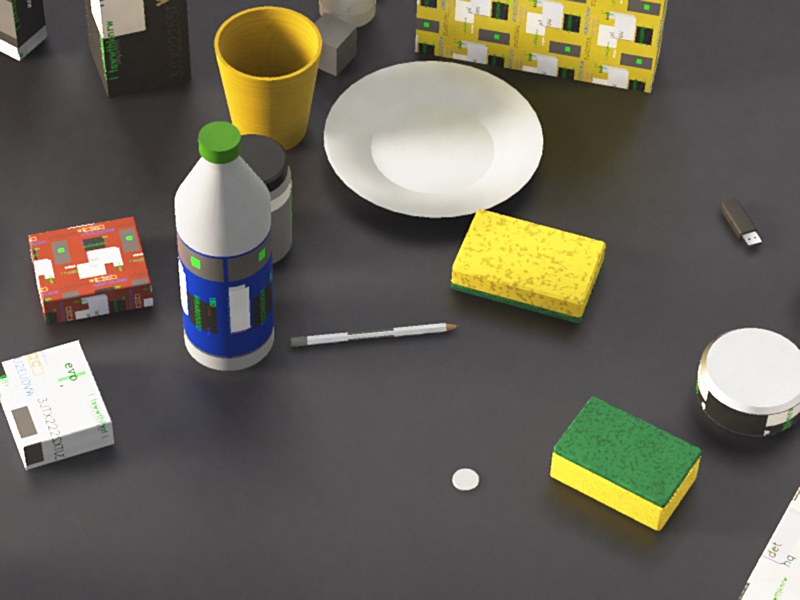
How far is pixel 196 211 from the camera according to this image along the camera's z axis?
5.429ft

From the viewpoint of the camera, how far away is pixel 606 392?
5.806ft

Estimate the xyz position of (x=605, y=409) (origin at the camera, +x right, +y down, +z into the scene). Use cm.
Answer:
(15.3, 8.2, 171.4)

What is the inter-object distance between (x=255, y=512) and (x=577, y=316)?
30.9 cm

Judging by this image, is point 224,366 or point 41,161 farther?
point 41,161

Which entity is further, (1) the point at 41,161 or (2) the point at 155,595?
(1) the point at 41,161

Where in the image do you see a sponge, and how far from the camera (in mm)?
(625, 463), 1682 mm

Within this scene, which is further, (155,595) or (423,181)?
(423,181)

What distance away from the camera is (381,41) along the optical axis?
202.0 cm

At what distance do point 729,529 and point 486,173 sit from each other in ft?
1.29

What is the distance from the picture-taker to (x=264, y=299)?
68.28 inches

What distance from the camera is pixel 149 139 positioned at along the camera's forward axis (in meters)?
1.94

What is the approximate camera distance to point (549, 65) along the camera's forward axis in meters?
1.99

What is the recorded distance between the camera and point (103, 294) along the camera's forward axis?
179.0cm

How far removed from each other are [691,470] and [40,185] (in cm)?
59.5

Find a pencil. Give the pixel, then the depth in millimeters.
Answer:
[371, 334], 1793 millimeters

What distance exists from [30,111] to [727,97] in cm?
59.9

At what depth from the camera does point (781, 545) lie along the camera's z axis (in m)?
1.64

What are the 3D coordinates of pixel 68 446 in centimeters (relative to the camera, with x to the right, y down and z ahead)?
(-24.6, 10.9, 170.6)
